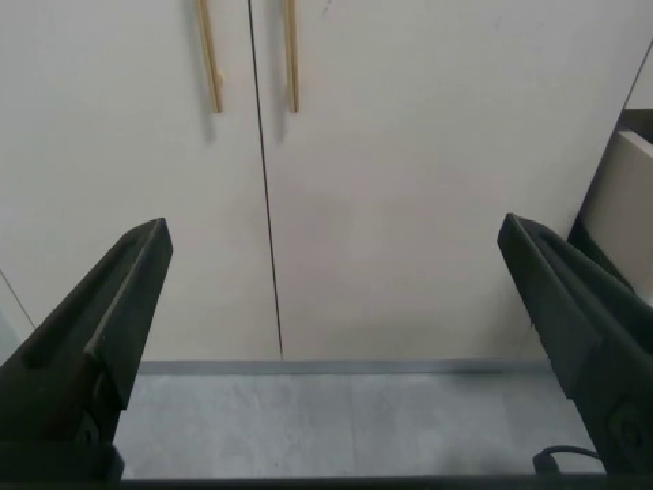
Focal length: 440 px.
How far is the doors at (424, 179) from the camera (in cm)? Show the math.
Physical span ≈ 40.0 cm
Opposite edges: (268, 179), (589, 179)
Span in the image = 589 − 268 = 321 px
Distance from the camera = focal length × physical span / span in the image = 440 × 40.0 / 321 = 54.8 cm
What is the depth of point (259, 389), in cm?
82.0
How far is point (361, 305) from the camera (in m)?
0.683
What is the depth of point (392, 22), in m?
0.434
